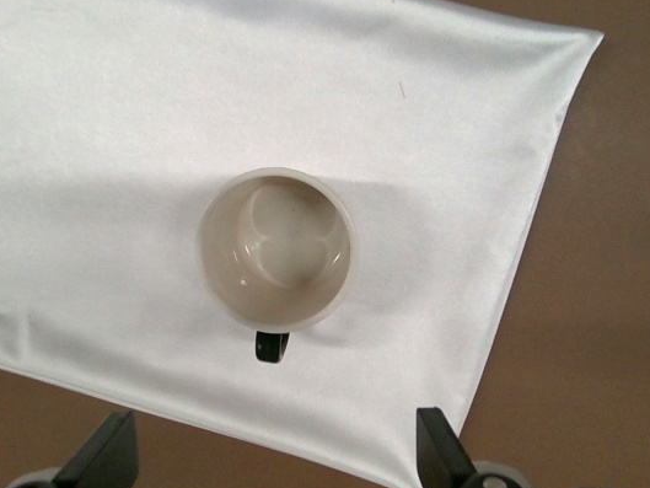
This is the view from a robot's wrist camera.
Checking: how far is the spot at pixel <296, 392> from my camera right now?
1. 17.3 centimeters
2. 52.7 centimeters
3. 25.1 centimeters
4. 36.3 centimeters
4
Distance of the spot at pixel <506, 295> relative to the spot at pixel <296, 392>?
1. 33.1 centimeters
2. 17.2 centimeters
2
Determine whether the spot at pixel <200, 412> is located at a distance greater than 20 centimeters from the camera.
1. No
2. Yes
2
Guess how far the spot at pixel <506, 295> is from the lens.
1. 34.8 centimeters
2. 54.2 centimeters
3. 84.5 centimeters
1
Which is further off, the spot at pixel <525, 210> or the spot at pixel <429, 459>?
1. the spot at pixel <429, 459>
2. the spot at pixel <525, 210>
2
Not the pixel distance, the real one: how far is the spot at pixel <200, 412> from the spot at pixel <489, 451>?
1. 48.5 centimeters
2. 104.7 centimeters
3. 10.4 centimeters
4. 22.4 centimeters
4
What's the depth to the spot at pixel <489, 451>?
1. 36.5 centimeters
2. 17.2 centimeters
1
